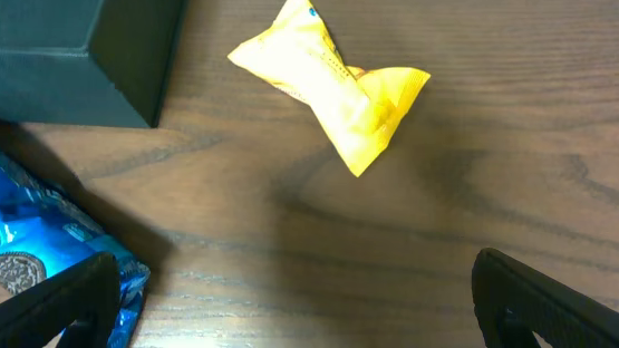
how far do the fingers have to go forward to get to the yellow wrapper approximately 10.7 cm
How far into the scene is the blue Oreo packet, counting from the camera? approximately 16.7 cm
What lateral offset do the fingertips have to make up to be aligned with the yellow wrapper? 3.4 cm to the right
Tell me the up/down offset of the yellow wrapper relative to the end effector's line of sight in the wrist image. 1.5 cm up
